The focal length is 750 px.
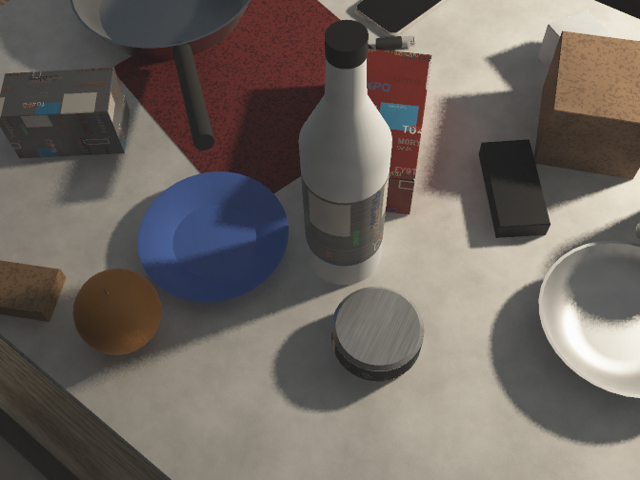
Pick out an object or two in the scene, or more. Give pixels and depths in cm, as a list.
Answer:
- plug (394,42): 90.4 cm
- box (601,105): 75.1 cm
- bowl (625,318): 72.8 cm

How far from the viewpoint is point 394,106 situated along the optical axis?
31.07 inches

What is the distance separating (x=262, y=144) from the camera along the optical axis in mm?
847

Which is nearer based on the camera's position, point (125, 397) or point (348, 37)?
point (348, 37)

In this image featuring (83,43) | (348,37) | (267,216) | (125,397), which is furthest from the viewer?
(83,43)

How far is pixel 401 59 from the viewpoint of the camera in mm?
822

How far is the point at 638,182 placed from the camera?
81.0cm

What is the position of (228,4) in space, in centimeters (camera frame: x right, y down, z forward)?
(-11.8, -30.2, 95.7)

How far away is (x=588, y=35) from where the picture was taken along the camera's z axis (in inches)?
31.43

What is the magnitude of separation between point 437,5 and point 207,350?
52.2 cm

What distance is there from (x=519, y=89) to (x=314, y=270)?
0.333m

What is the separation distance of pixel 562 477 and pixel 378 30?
55.4 cm

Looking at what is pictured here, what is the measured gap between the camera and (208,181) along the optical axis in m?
0.805

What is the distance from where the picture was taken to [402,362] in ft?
2.226

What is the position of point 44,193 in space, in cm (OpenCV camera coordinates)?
(-30.7, -5.1, 82.1)

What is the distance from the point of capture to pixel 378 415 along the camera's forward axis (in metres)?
0.688

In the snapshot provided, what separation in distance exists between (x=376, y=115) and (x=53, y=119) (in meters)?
0.388
